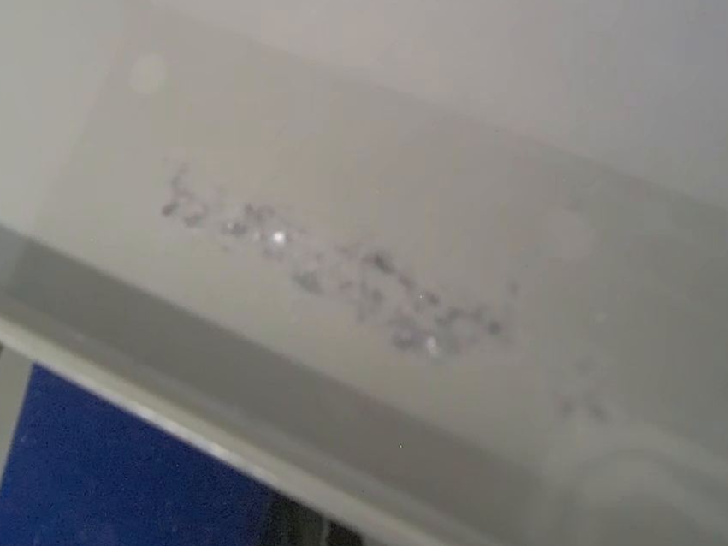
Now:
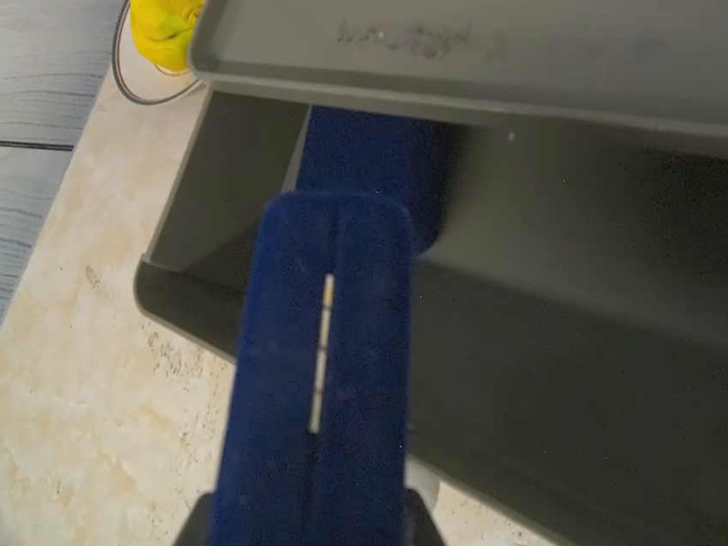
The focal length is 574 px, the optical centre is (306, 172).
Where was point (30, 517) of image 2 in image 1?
out of view
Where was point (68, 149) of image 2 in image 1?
out of view
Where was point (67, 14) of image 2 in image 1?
out of view
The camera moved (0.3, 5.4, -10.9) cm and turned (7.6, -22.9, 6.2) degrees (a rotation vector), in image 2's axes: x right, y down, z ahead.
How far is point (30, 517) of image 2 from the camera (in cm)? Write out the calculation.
In image 1: out of view, so can't triangulate
Depth by eye: about 50.4 cm
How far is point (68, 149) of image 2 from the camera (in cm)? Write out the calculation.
In image 1: out of view, so can't triangulate
Depth by eye: about 69.0 cm
